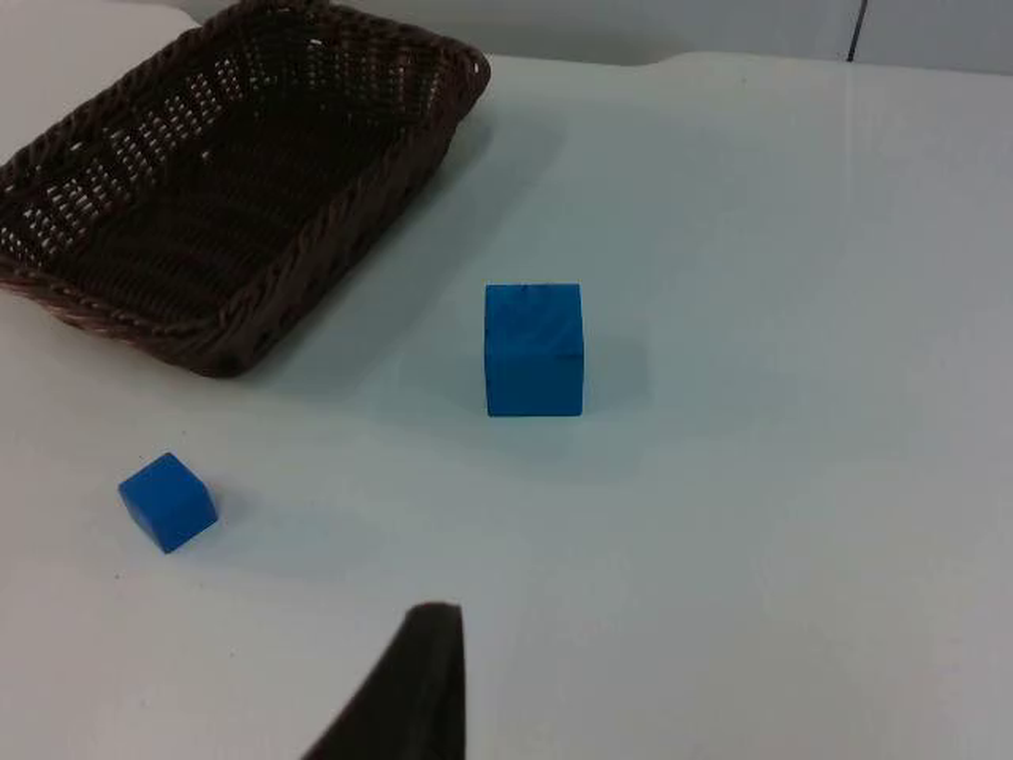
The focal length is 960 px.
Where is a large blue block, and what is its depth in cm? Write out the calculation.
Location: (534, 350)
Edge pixels: (532, 284), (534, 416)
Span in the image = √((534 − 532)² + (416 − 284)²) = 132 px
Physical span ≈ 6.8 cm
Depth = focal length × physical span ÷ span in the image = 960 × 6.8 ÷ 132 = 49.5 cm
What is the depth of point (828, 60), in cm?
71.6
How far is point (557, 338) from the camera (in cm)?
47.3
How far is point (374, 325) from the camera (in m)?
0.55
